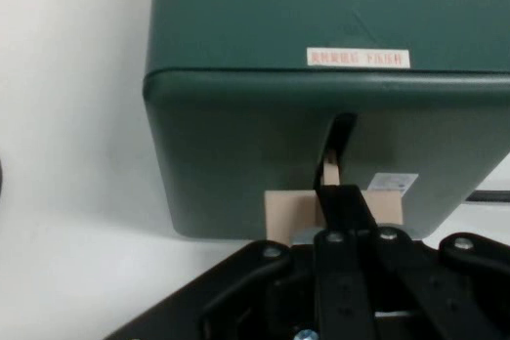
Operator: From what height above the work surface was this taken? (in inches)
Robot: 11.8
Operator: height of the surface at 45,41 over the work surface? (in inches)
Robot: 0.0
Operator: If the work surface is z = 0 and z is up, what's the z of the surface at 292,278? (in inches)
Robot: 6.3
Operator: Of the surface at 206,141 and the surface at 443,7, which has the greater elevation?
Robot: surface at 443,7
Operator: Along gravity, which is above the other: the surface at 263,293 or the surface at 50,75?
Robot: surface at 263,293
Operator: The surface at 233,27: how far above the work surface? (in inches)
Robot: 6.1
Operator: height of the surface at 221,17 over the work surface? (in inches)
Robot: 6.1
